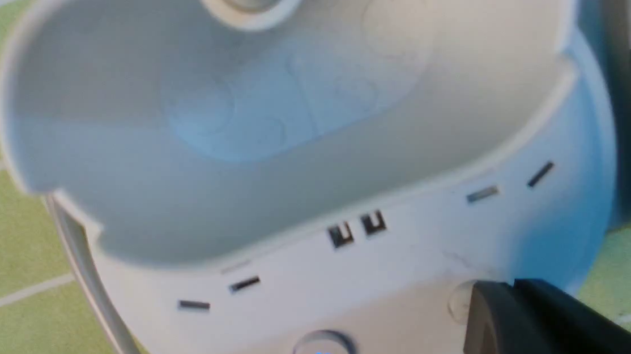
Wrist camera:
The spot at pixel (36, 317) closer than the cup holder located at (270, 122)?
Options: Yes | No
No

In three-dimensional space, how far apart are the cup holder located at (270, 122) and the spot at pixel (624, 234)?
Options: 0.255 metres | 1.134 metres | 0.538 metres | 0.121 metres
0.121 metres

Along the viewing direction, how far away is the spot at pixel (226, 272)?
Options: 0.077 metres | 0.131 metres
0.131 metres

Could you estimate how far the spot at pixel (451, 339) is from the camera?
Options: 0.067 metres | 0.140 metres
0.140 metres

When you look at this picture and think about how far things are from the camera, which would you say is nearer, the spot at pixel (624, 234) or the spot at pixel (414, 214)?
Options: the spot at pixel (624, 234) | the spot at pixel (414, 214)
the spot at pixel (414, 214)

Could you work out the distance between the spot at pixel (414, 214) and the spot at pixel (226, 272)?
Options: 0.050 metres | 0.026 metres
0.050 metres

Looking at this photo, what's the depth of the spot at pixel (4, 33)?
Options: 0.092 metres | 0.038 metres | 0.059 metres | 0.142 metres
0.142 metres

